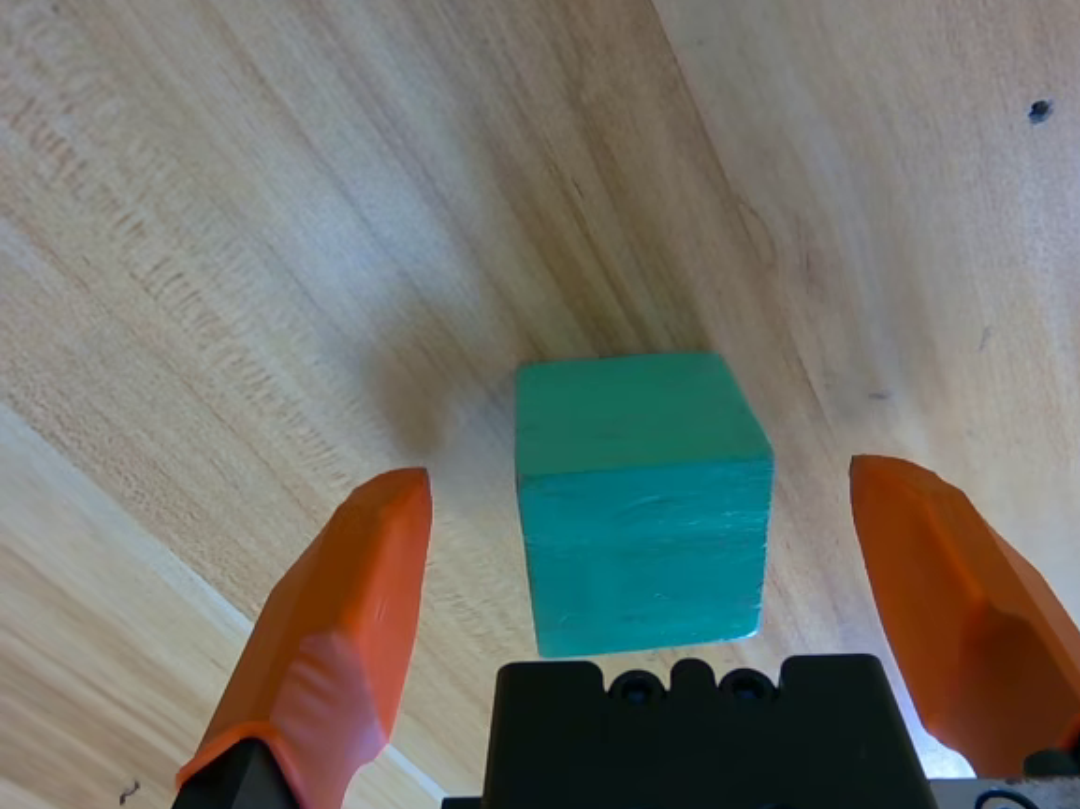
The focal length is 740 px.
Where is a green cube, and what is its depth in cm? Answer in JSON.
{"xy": [641, 497], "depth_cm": 11.5}
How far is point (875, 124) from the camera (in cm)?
12.8
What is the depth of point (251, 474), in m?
0.153
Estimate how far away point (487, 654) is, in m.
0.187
